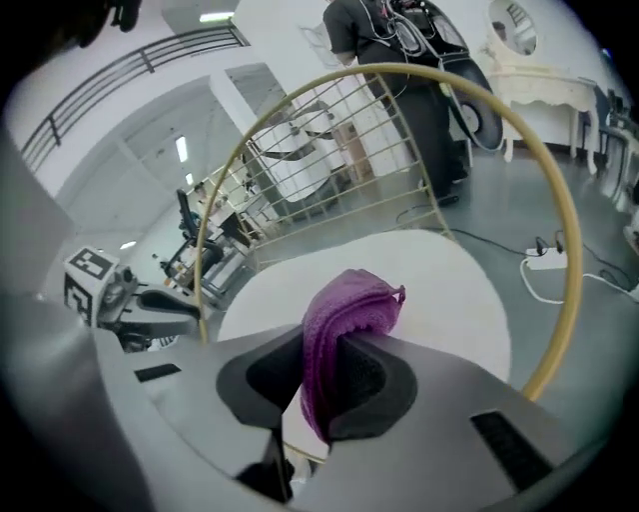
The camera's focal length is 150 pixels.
pixel (240, 285) z distance from camera:
144.3 centimeters.
depth of the bunched purple cloth near (351, 301):
8.2 centimeters.
depth difference (pixel (322, 120) farther than pixel (267, 315)):
117.4 centimeters.
shallower of pixel (435, 325) and pixel (456, 226):
Pixel (435, 325).
pixel (295, 298) depth value:
25.1 centimeters.
camera range to pixel (220, 230):
171.7 centimeters.
pixel (456, 226) ↔ the bunched purple cloth near (351, 301) distance:
93.3 centimeters.
